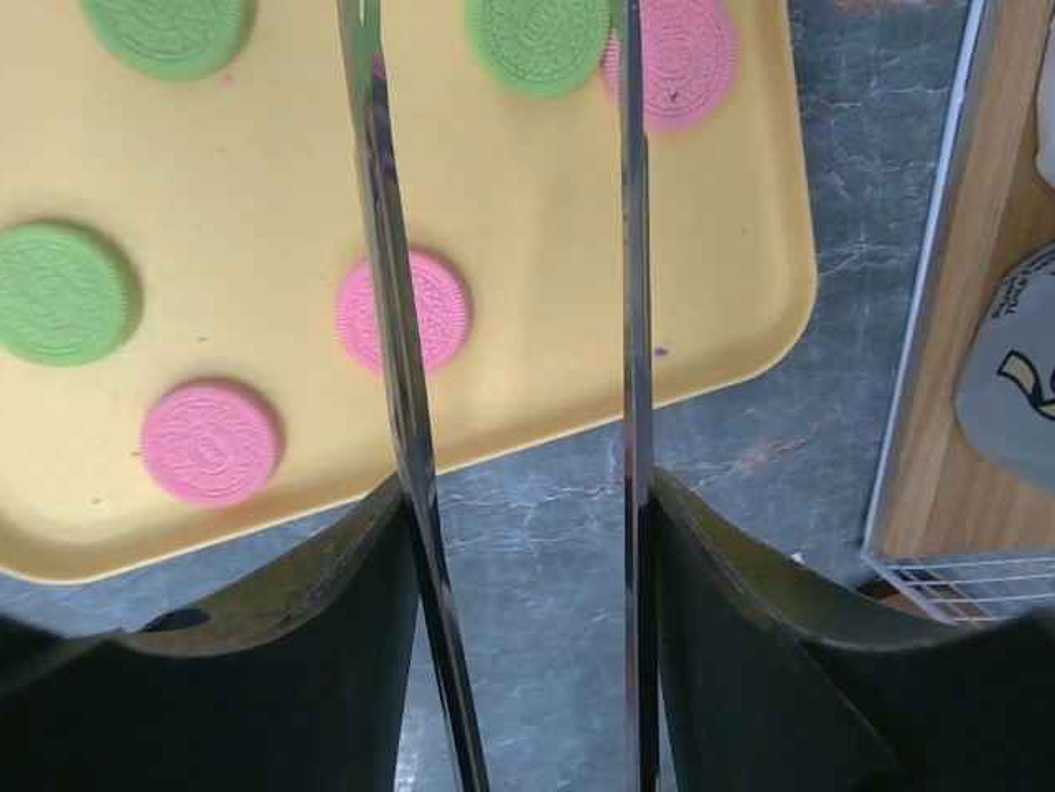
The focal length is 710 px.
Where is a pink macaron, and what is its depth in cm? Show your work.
Position in the image: (686, 103)
Edge pixels: (643, 66), (736, 66)
Size in pixels = 736 - 643 = 93 px
Physical size ~ 3.1 cm
Depth = focal length * physical size / size in pixels = 710 * 3.1 / 93 = 23.7 cm
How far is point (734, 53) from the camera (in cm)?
23.2
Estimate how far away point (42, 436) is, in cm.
23.5
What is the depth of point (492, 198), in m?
0.237
